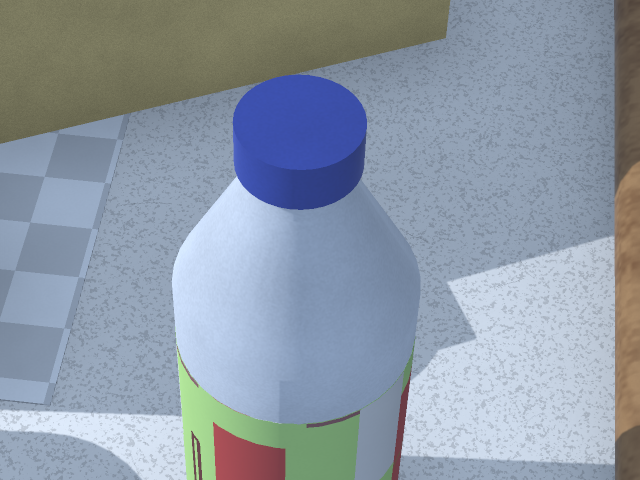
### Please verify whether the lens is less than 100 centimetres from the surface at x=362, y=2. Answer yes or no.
Yes.

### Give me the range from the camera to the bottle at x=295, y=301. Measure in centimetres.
Roughly 35.2 centimetres.

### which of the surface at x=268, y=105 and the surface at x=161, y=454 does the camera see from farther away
The surface at x=161, y=454.

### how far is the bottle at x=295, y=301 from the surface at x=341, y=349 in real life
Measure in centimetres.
Roughly 1.7 centimetres.

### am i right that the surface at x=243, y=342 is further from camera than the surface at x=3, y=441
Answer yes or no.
No.

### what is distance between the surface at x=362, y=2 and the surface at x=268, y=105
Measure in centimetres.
Roughly 26.7 centimetres.

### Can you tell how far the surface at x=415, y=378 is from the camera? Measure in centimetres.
Roughly 51.8 centimetres.

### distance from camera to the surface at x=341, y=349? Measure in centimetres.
Roughly 35.9 centimetres.

